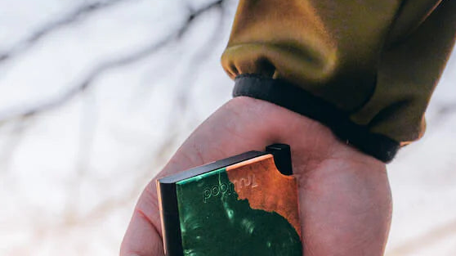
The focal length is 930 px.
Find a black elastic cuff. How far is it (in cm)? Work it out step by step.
Location: (316, 112)
Edges: (239, 75), (395, 150)
Apparent size = √((395 - 239)² + (150 - 75)²) = 173 px
Physical size ≈ 7.5 cm
Distance = focal length · physical size / apparent size = 930 · 7.5 / 173 = 40.3 cm
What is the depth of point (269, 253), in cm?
38.9
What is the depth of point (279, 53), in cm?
39.5
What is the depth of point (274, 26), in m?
0.403
